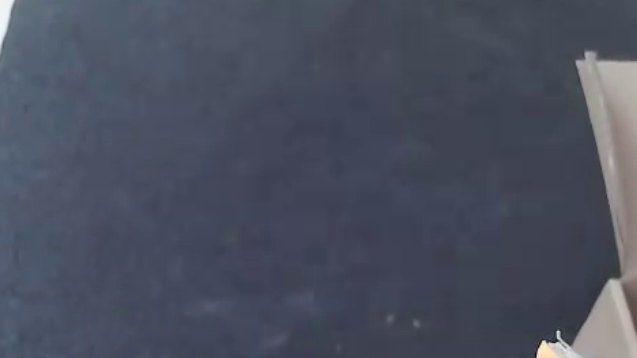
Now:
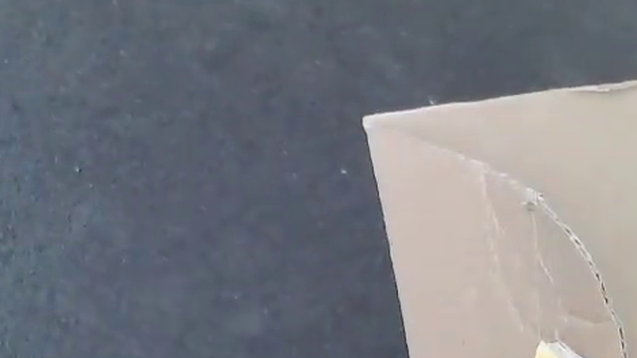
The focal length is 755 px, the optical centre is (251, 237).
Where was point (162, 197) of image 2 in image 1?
[448, 141]
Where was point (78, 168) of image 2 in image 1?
[396, 122]
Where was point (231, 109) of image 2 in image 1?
[486, 101]
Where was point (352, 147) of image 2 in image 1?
[555, 128]
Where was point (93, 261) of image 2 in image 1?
[409, 170]
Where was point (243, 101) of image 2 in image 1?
[492, 97]
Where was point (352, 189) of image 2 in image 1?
[556, 149]
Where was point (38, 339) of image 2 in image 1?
[375, 207]
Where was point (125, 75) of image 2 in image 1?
[421, 76]
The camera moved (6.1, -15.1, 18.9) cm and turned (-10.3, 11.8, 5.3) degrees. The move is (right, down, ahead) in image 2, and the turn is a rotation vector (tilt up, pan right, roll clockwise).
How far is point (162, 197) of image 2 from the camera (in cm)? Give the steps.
Same point in image 1: (448, 141)
Lens distortion: too large to triangulate
Estimated depth: about 32.1 cm
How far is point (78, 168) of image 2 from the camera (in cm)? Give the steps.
Same point in image 1: (396, 122)
Lens distortion: small
With the camera's turn undone = (396, 122) rotated by (10.3, -11.8, -5.3) degrees = (224, -26)
Parallax in y = -26 - 168 = -194 px
Pixels from centre = -26 - 237 = -263 px
Depth = (focal length * move down - pixels from centre * move ahead) / parallax = (755 * (-15.1) - (-263) * 18.9) / (-194) = (-11400.5 - (-4970.7)) / (-194) = -6429.8 / (-194) = 33.1 cm
